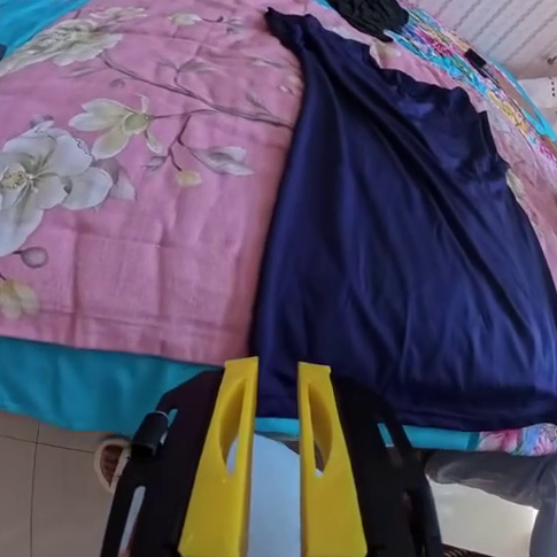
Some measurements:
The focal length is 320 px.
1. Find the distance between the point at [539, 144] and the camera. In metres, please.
About 1.015 m.
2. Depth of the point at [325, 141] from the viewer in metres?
About 0.348 m.
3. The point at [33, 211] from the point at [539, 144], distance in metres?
About 1.537 m.
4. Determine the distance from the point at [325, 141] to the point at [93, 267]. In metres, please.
About 0.265 m.
